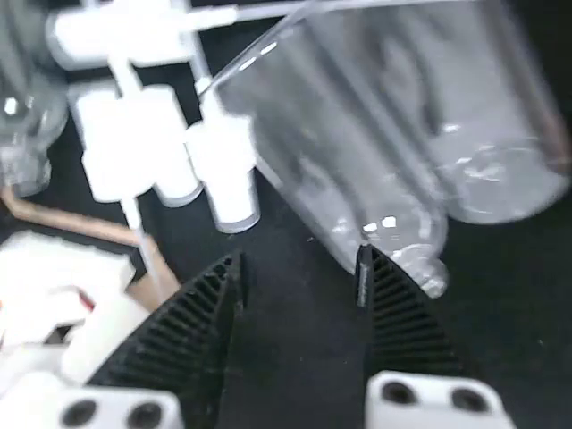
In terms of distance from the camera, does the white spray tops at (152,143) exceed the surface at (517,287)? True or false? false
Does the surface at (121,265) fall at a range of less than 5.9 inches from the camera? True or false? false
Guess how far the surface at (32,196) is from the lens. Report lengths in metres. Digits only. 0.179
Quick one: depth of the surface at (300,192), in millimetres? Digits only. 173
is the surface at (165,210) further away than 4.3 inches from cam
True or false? true
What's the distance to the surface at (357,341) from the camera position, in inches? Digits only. 8.4
